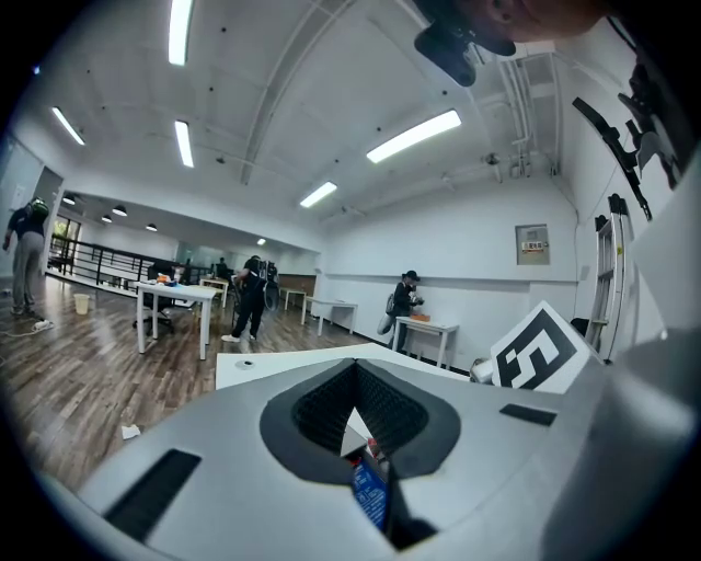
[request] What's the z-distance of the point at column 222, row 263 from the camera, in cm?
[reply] 450.9
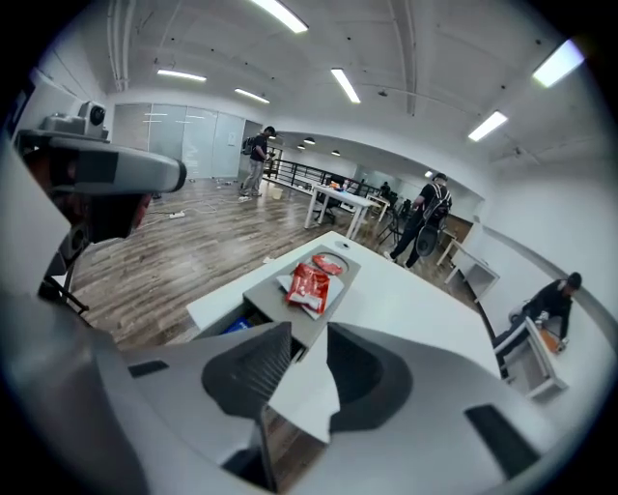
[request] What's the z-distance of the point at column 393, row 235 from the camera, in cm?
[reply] 371.5
